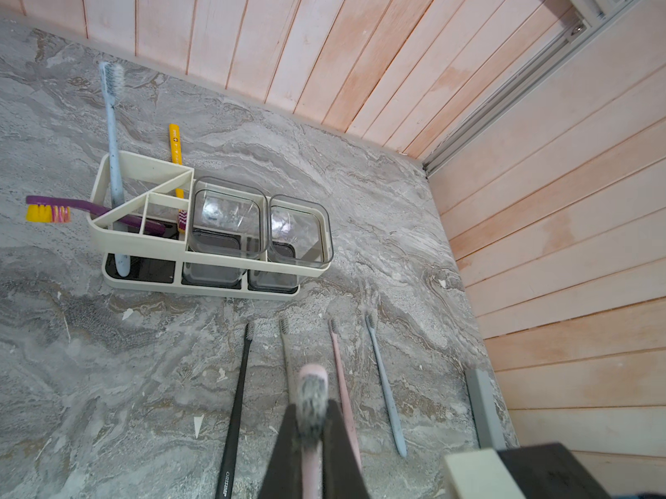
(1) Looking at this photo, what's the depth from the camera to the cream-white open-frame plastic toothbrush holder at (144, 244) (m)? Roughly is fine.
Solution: 0.21 m
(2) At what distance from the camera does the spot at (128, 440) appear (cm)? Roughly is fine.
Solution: 24 cm
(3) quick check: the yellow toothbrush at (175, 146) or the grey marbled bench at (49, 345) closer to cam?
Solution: the grey marbled bench
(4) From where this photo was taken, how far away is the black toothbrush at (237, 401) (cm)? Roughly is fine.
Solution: 29 cm
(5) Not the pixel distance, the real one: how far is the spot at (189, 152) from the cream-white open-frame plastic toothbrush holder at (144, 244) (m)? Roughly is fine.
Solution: 0.23 m
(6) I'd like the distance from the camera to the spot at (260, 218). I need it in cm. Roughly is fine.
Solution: 28 cm
